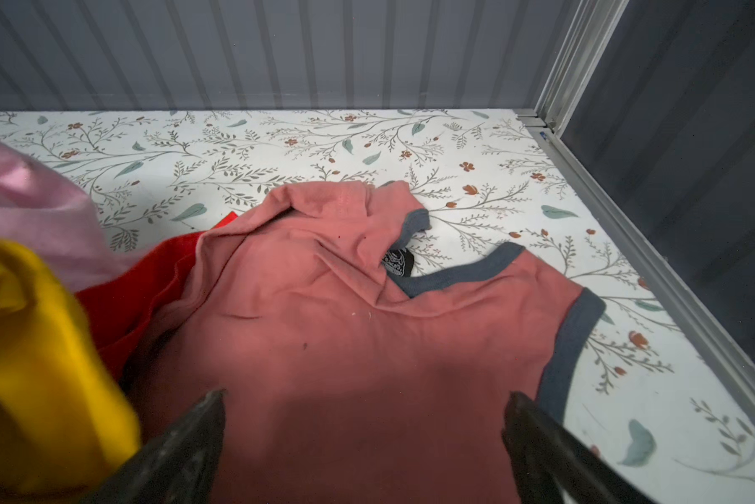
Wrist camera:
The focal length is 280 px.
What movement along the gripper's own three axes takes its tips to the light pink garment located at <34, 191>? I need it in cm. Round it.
left by 17 cm, up by 4 cm, forward by 8 cm
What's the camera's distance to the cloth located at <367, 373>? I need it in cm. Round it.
15 cm
